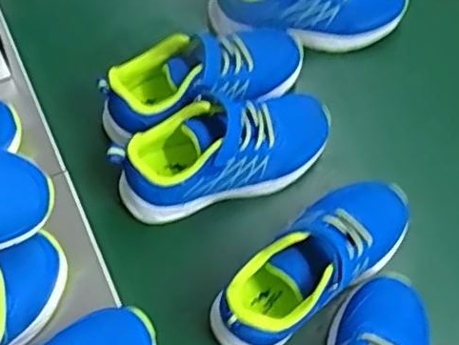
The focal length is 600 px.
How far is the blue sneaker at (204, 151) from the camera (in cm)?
54.3
